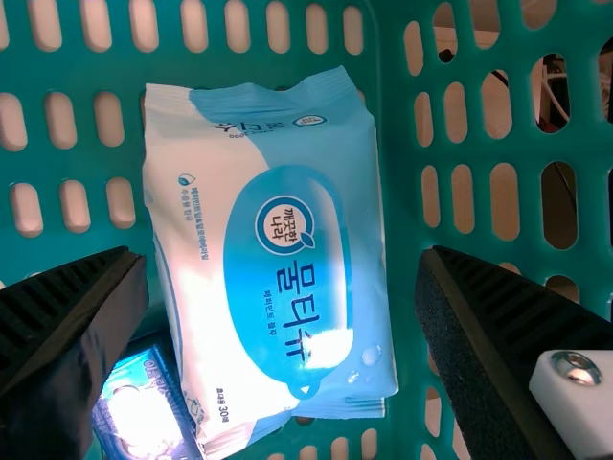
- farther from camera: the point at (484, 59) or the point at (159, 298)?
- the point at (159, 298)
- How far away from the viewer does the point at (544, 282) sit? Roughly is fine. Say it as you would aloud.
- twelve centimetres
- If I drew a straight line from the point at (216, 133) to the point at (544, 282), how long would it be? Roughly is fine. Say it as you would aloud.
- twelve centimetres
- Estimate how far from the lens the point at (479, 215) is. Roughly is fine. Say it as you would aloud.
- thirteen centimetres
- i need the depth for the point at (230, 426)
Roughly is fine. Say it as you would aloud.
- fifteen centimetres
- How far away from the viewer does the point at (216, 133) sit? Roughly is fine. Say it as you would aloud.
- fourteen centimetres
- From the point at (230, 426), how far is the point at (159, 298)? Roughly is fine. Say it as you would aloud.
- six centimetres
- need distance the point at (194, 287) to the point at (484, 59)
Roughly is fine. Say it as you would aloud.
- thirteen centimetres
